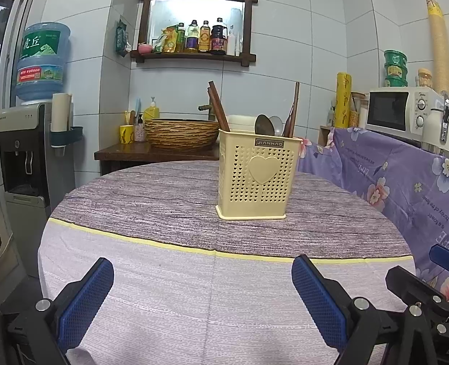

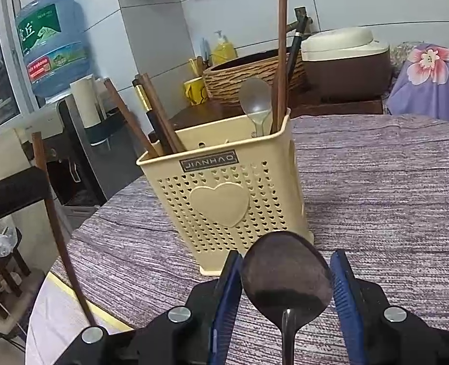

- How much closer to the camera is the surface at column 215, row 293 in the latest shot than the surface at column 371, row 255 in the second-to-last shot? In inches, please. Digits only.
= 8.2
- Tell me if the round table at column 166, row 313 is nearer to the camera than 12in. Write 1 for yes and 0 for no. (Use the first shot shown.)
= 1
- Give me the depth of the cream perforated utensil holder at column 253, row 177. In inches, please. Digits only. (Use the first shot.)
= 14.8
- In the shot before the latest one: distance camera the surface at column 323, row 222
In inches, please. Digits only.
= 16.2
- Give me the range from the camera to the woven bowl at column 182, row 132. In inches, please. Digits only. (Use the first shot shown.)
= 37.2
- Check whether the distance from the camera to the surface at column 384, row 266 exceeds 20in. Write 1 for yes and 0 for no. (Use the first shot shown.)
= 0
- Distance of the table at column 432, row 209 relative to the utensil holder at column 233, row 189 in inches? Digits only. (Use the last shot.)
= 9.3
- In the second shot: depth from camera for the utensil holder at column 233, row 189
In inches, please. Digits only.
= 10.2
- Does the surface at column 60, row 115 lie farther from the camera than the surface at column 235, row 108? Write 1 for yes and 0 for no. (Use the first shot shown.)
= 0
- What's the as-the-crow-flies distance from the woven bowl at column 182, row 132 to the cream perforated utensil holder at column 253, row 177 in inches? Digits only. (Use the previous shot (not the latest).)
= 25.6
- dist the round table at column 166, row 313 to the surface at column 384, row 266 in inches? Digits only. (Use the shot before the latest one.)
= 13.0
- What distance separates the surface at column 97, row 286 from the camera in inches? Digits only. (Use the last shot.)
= 15.1
